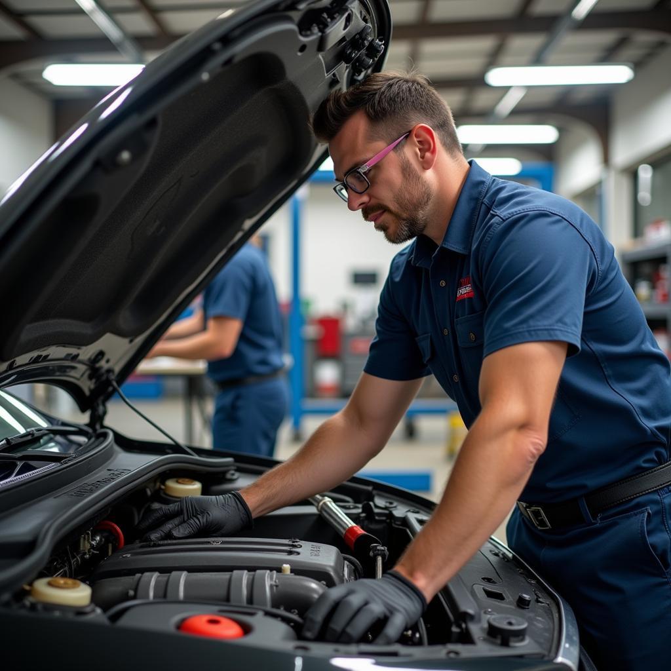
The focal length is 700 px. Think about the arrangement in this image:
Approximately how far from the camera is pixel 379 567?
1.14 m

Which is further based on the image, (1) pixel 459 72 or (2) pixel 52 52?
(1) pixel 459 72

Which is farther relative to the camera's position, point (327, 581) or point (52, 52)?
point (52, 52)

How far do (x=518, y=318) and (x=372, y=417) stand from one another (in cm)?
53

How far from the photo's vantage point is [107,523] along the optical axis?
1.27 metres

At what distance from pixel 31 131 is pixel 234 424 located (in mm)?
7562

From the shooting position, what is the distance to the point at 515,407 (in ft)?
3.18

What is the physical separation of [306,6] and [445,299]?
56cm

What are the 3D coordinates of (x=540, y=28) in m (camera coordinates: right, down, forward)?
(1.91, -2.86, 6.55)

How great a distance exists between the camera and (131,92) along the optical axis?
0.84m

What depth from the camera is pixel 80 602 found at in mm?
862

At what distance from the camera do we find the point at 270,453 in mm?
2984

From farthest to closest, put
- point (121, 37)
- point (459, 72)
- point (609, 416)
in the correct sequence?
1. point (459, 72)
2. point (121, 37)
3. point (609, 416)

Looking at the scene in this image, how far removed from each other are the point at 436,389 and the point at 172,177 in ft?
16.9

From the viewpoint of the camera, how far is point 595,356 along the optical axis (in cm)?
117

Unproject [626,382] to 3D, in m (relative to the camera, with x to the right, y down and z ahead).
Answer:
(0.49, 0.08, 1.19)

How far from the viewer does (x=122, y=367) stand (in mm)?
1633

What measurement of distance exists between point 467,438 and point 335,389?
8.18 metres

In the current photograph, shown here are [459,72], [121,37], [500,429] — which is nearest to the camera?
[500,429]

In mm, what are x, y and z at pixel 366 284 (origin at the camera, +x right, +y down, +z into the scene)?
(394, -651, 8898)

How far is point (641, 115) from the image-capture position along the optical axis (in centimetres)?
814

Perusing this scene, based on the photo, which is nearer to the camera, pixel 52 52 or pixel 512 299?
pixel 512 299

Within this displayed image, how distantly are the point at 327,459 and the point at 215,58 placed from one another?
0.83 meters
